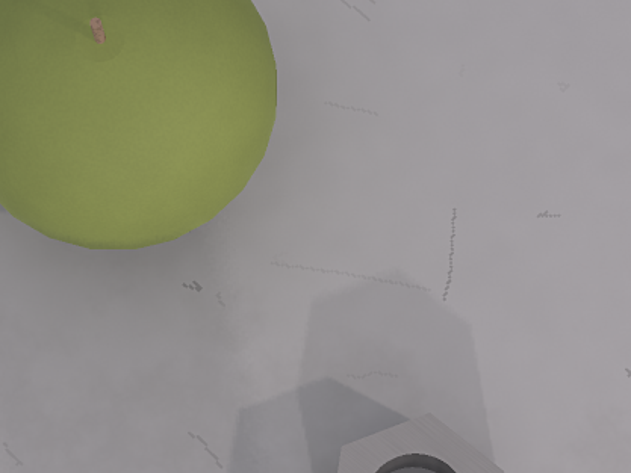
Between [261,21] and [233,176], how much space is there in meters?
0.04

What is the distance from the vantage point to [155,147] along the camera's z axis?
0.53 metres

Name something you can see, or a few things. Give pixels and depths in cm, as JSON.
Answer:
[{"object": "nut", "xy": [433, 455], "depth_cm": 54.9}]

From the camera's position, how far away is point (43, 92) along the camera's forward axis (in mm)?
523

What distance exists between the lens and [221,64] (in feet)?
1.74

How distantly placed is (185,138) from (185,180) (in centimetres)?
1.1

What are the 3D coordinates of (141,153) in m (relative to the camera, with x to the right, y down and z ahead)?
(-0.039, -0.019, 0.524)

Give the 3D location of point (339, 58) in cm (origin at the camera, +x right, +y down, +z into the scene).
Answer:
(0.6, -4.5, 59.6)

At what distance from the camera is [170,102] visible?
524 millimetres

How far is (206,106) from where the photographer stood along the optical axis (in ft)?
1.73

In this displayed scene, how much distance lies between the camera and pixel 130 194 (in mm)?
530

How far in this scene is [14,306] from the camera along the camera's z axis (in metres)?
0.58

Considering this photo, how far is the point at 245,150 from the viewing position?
1.778 feet

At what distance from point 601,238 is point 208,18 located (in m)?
0.12
